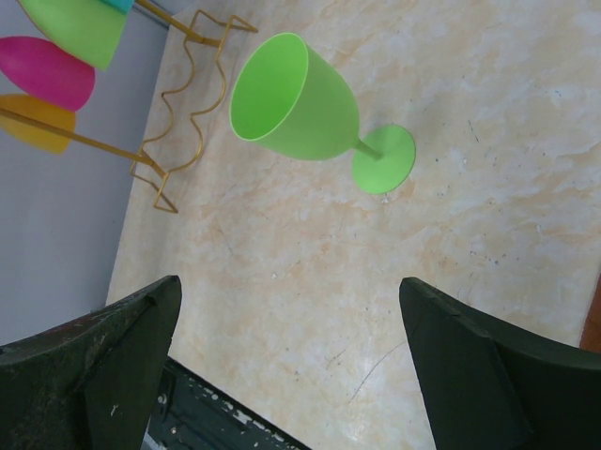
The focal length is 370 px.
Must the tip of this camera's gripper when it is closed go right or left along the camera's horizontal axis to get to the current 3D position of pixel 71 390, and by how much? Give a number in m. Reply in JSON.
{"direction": "left", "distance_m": 0.044}

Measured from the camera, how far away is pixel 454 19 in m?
0.358

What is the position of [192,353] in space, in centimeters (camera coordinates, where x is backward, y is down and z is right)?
(-54.7, 18.8, -16.2)

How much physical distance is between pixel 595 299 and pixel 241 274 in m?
0.380

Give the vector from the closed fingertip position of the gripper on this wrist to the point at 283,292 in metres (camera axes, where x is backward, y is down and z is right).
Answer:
(-0.295, 0.057, -0.017)

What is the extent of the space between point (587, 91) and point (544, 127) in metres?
0.035

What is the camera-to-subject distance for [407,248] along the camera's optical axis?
346mm

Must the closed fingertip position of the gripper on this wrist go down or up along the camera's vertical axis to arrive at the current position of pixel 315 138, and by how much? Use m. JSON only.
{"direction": "up", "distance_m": 0.086}

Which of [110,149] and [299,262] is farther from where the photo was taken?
[110,149]

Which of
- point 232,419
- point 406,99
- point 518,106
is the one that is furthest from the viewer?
point 232,419

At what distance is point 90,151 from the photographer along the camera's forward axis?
811 millimetres

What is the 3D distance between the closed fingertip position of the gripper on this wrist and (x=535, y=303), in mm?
216

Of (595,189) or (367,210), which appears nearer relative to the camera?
(595,189)

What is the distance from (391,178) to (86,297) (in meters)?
0.762

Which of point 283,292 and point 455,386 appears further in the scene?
point 283,292

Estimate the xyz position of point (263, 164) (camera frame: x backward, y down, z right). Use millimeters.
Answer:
(-517, -89, -52)

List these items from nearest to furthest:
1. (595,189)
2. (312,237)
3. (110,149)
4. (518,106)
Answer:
(595,189), (518,106), (312,237), (110,149)

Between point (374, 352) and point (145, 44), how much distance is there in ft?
2.921

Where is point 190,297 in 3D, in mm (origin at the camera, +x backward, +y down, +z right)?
(-577, 110, -173)

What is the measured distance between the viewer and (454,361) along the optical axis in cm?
9.9

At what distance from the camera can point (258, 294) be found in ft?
1.550

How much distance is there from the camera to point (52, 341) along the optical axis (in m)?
0.078

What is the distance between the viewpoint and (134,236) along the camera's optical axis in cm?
76.1

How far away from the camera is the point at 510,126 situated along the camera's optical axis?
0.304 m

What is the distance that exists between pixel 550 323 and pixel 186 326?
480mm

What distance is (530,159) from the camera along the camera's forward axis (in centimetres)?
29.0

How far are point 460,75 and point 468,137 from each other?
0.211 feet
